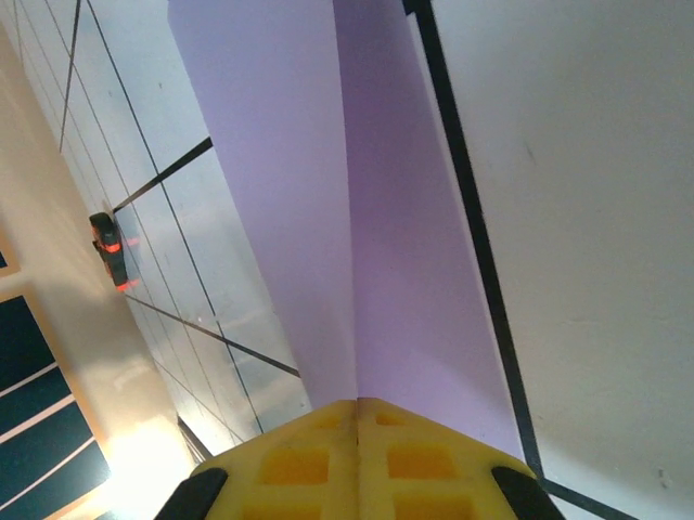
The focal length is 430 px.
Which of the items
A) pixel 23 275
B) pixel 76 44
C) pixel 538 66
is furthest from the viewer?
pixel 23 275

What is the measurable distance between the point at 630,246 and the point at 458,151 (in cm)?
3.2

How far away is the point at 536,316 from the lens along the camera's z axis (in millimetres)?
78

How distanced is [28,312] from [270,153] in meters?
0.628

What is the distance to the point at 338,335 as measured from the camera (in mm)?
137

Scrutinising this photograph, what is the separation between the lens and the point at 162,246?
0.958 ft

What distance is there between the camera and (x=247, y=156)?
141mm

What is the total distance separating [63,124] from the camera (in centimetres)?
43.7

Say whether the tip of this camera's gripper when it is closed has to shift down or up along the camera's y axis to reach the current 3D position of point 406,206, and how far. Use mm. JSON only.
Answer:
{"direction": "up", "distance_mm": 47}

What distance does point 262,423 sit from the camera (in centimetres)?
26.4

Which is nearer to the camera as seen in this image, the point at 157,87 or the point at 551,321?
the point at 551,321

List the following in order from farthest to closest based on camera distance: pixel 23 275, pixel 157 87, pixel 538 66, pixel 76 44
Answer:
1. pixel 23 275
2. pixel 76 44
3. pixel 157 87
4. pixel 538 66

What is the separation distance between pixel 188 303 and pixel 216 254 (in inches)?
4.15

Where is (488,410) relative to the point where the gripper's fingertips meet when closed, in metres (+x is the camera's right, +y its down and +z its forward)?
(0.030, -0.001, 0.004)

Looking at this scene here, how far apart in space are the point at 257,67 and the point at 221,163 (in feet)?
0.162

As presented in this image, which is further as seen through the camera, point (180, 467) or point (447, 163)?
point (180, 467)

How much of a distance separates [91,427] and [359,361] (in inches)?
26.20

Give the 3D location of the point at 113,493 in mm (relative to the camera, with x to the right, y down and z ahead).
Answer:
(-358, 351, 650)

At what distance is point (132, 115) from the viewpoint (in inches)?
9.04

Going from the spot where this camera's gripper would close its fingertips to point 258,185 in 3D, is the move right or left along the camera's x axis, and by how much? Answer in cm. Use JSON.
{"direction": "left", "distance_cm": 3.1}

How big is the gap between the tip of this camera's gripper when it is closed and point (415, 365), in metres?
0.025

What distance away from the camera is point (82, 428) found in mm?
626

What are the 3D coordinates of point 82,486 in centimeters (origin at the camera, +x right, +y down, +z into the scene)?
(-39.0, 32.9, 62.7)

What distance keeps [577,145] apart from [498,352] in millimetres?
45

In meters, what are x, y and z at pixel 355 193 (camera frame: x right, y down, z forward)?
(0.002, -0.017, 0.103)

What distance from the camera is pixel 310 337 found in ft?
0.507

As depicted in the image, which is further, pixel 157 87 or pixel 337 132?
pixel 157 87
